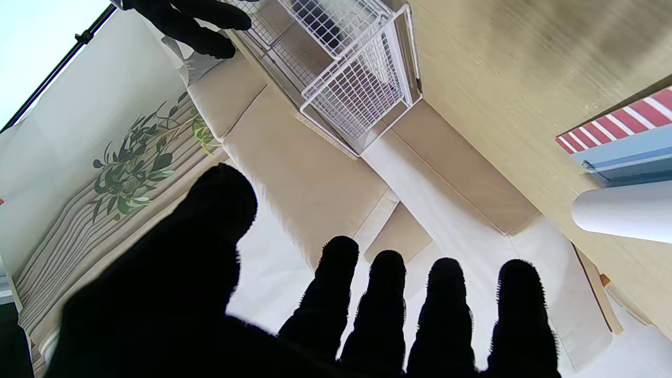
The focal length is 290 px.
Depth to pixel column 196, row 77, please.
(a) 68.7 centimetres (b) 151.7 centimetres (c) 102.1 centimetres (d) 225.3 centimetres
a
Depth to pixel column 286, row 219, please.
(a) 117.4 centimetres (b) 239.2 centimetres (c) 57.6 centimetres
c
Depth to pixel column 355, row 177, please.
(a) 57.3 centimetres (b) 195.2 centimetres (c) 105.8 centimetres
a
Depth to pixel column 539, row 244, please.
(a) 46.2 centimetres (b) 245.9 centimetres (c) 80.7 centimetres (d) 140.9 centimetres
a
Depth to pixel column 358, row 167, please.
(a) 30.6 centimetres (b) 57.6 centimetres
b
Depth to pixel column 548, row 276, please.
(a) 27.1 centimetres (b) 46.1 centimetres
b
